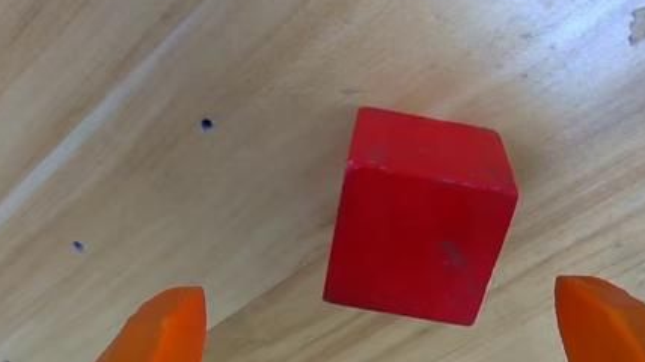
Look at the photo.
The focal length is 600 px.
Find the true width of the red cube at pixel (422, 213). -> about 3.9 centimeters
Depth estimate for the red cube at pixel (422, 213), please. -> about 13.7 centimeters
